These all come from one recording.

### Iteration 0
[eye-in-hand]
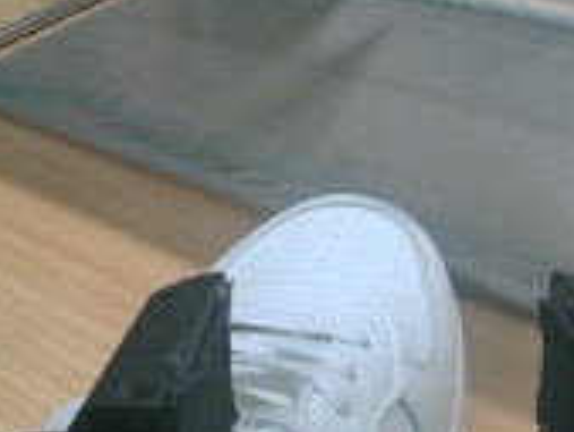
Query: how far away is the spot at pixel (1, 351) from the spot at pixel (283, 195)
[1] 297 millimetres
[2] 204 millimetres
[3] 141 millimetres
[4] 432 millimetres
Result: [3]
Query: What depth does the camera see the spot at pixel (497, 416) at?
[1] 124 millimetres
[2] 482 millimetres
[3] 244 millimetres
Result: [3]

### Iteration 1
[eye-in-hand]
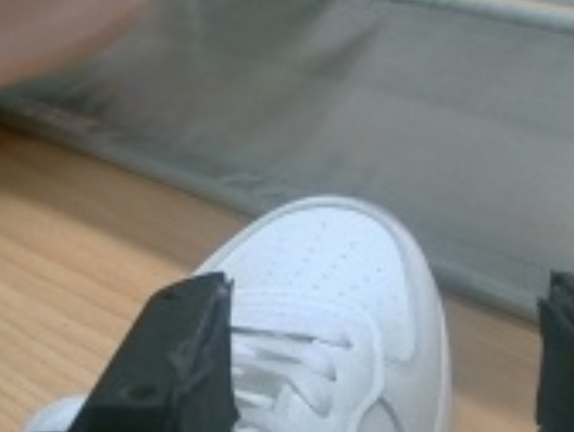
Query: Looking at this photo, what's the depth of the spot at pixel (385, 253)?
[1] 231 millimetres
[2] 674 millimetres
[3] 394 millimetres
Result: [1]
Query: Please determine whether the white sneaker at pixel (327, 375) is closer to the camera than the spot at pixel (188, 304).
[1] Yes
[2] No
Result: [2]
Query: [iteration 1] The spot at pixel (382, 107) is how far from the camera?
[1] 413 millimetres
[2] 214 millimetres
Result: [1]

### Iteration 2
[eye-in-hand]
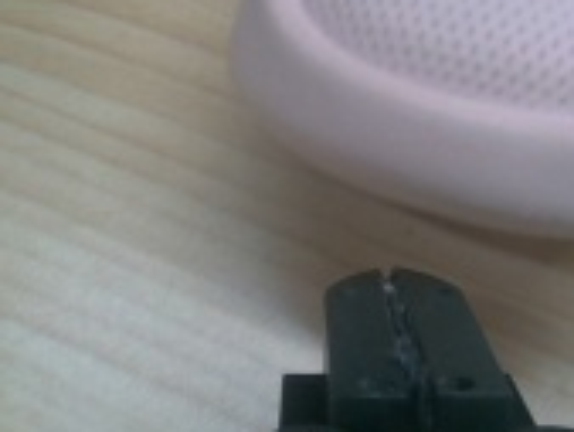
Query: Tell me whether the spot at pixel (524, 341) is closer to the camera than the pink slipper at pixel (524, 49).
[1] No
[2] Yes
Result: [1]
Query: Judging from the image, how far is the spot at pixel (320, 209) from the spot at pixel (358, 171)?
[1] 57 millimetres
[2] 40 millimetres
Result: [2]
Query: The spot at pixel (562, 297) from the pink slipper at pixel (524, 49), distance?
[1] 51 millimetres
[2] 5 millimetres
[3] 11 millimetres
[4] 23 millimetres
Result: [1]

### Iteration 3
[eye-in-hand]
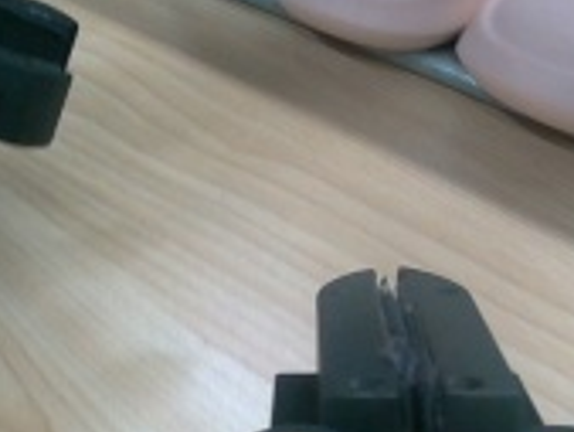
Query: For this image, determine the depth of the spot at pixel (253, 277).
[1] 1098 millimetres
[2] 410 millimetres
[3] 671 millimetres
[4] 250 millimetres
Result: [4]
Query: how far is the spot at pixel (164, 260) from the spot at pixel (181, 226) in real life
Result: 16 millimetres
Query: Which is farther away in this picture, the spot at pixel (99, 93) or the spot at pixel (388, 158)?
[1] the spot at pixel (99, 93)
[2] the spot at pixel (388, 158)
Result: [1]
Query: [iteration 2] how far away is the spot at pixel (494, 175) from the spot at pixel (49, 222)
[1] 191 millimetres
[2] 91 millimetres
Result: [2]
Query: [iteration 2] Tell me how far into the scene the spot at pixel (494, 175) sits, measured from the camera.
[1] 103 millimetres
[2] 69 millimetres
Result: [1]
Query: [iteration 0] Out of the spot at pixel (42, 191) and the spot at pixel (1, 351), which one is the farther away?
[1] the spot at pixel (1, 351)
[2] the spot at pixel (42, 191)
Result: [2]
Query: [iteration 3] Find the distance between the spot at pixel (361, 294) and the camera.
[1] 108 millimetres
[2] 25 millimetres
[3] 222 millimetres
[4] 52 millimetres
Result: [1]
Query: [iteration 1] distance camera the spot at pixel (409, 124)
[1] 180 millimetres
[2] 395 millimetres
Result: [2]
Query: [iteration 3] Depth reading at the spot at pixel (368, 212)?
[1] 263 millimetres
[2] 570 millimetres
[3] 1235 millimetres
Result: [1]
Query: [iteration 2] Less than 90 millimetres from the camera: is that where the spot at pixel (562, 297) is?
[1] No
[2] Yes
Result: [1]
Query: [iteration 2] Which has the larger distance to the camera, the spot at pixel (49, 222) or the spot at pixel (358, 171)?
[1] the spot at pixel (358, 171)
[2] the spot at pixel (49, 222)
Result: [2]
